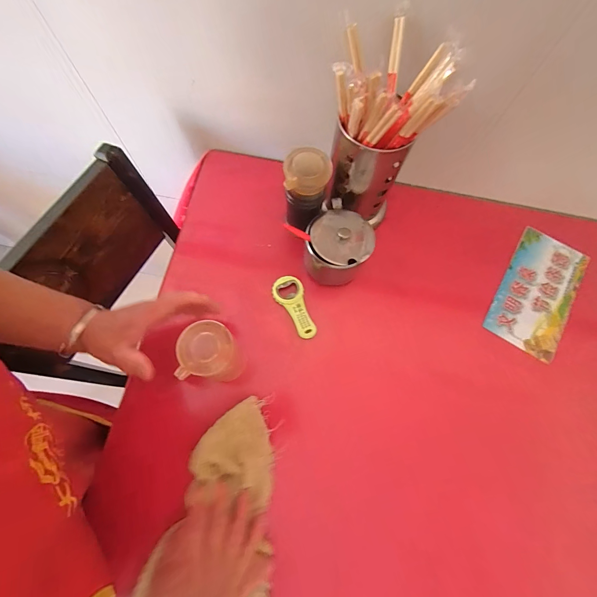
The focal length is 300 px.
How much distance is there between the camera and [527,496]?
0.383 metres

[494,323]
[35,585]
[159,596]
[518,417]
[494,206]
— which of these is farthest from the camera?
[494,206]

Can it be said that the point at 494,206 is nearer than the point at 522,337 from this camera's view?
No

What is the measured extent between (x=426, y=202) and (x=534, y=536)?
49.1cm

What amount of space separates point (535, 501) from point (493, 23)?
55.6cm

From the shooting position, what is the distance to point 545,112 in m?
0.392

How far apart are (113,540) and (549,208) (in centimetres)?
82.2

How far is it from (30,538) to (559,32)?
2.164 ft

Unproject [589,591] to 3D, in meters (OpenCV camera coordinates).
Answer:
(0.347, 0.350, 0.352)

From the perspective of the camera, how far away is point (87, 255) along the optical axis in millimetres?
471

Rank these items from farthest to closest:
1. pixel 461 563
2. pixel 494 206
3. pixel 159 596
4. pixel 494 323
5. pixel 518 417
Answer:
pixel 494 206 → pixel 494 323 → pixel 518 417 → pixel 461 563 → pixel 159 596

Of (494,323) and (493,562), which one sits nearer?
(493,562)

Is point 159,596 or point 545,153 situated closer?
point 159,596

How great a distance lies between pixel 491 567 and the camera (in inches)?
14.07

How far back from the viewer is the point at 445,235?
514 millimetres

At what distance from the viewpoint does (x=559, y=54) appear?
13.16 inches

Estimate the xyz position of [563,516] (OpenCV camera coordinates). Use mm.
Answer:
(333, 274, 374)

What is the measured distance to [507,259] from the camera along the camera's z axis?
1.639ft

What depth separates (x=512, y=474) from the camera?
394mm

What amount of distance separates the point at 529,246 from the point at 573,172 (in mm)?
117

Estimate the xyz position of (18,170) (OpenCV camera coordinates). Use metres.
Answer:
(-0.651, -0.296, 0.701)

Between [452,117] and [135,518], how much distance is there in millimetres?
674

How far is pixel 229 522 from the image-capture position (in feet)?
1.089
